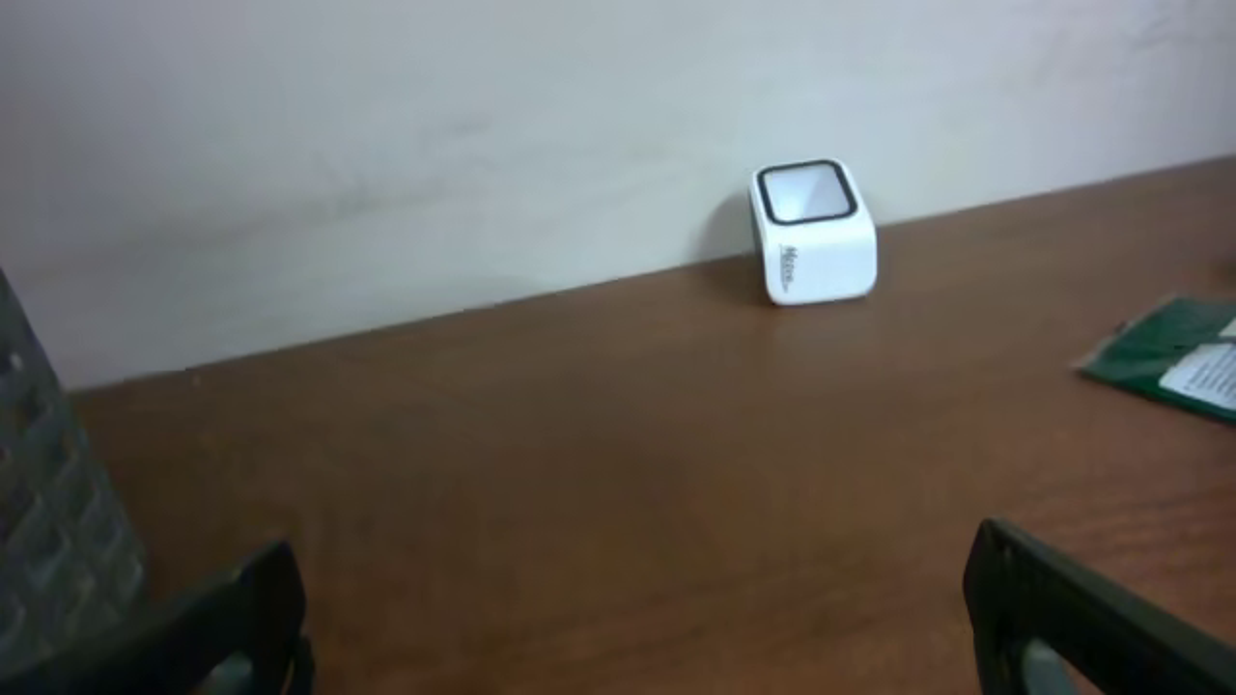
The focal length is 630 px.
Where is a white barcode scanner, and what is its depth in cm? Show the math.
Position in the image: (808, 209)
Opposite edges: (760, 240), (872, 222)
Size in pixels = √((872 − 760)² + (240 − 222)²) = 113 px
True size ≈ 8.8 cm
Distance = focal length × true size / size in pixels = 630 × 8.8 / 113 = 49.1 cm
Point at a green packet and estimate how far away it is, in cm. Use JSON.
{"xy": [1165, 358], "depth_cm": 37.7}
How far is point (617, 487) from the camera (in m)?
0.364
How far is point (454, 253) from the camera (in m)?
0.605
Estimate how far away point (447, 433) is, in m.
0.440
